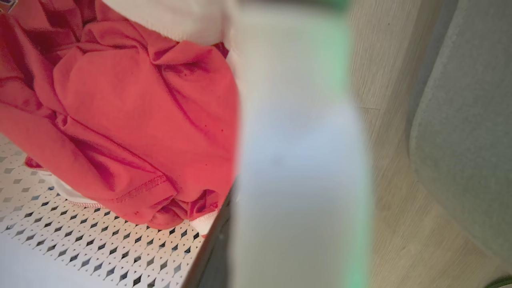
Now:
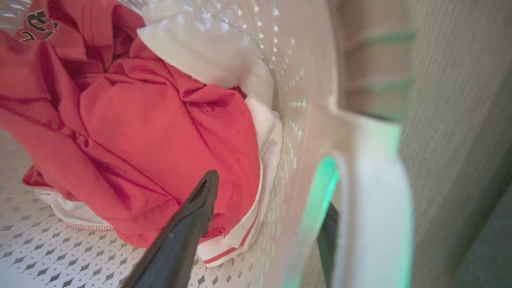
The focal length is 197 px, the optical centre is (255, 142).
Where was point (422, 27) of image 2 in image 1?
out of view
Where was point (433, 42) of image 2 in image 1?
out of view
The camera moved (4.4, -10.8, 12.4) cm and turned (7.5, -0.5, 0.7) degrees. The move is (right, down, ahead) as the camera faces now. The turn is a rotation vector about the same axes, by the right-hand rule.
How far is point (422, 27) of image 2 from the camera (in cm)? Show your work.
In image 1: out of view, so can't triangulate
Depth by eye ≈ 16.7 cm
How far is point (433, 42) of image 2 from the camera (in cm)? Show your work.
In image 1: out of view, so can't triangulate
Depth by eye ≈ 16.8 cm
